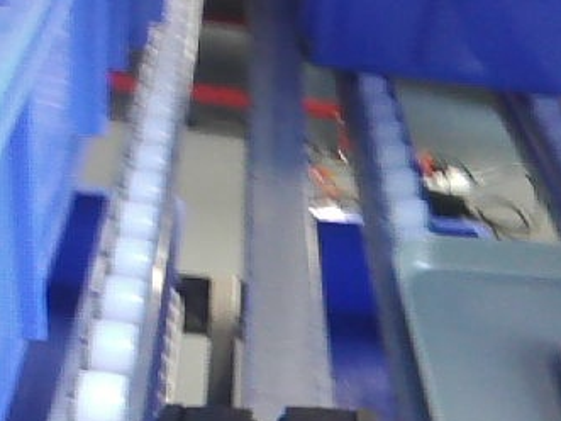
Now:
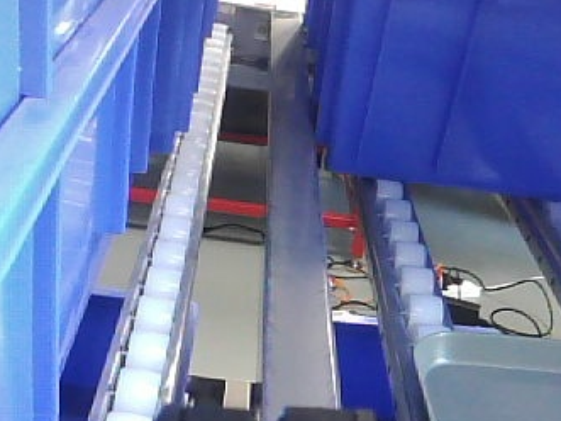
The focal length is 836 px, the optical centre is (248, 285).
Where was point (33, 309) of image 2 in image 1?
[12, 221]
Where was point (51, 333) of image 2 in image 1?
[33, 239]
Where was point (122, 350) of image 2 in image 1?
[106, 256]
